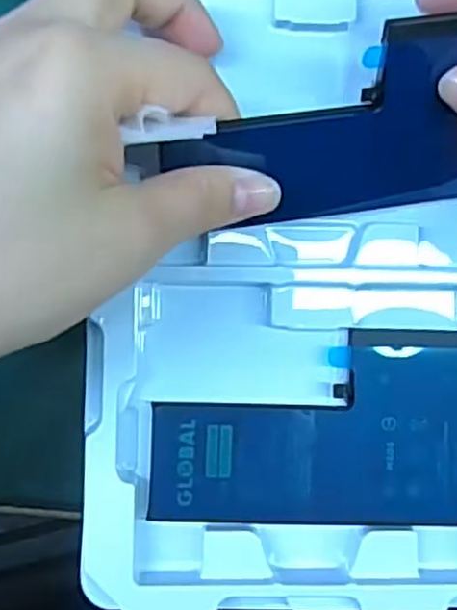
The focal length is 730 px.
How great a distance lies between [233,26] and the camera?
24.5cm

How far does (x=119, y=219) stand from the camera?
0.175m

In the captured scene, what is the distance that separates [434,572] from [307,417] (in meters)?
0.067

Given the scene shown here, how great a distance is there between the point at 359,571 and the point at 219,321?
9.4cm

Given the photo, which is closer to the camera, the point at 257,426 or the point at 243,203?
the point at 243,203

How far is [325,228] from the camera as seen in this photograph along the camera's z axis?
0.250 metres

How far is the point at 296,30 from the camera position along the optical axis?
24.6cm

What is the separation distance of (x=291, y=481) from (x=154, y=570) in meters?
0.054

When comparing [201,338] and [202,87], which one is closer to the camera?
[202,87]

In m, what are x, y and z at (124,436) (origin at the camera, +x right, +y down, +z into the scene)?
(-0.035, 0.044, 0.246)

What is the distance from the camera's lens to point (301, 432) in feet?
0.809

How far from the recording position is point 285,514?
246 millimetres

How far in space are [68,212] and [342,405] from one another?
0.413 ft

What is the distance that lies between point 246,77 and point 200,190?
66 millimetres

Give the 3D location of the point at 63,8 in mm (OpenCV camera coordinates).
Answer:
(-44, -80, 190)

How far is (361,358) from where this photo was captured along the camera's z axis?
249 mm

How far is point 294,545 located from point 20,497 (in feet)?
0.351

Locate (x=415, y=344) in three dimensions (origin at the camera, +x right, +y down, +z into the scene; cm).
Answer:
(6.3, 1.3, 25.0)

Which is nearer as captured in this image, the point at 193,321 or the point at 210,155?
the point at 210,155

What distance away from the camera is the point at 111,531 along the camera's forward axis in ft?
0.767

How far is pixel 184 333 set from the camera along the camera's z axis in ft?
0.813
